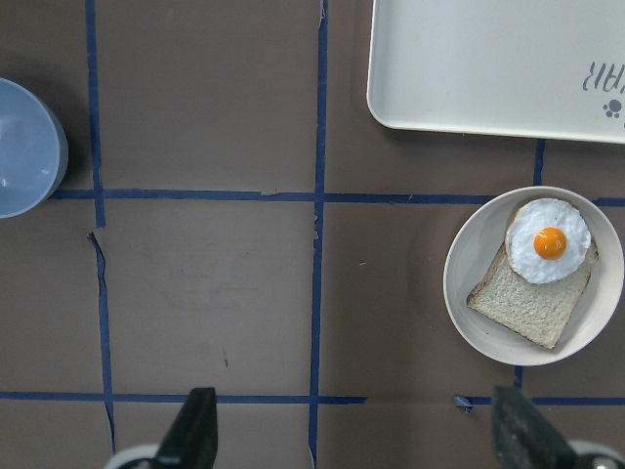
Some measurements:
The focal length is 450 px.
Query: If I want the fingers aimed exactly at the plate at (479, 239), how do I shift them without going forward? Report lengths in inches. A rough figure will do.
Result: That's 7 inches right and 1 inch up.
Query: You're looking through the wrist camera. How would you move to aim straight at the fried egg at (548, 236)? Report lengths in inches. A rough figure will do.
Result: It needs 9 inches right and 1 inch up.
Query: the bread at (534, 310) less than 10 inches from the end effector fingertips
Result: No
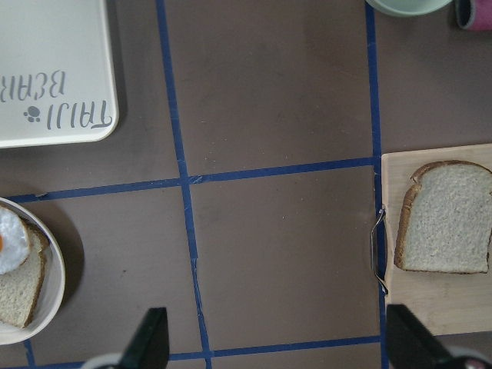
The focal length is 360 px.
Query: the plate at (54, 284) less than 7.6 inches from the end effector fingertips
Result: No
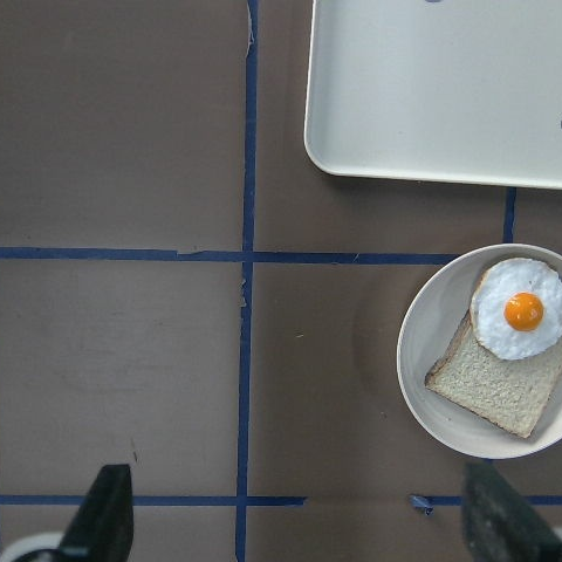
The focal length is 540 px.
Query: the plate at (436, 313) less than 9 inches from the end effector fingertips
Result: No
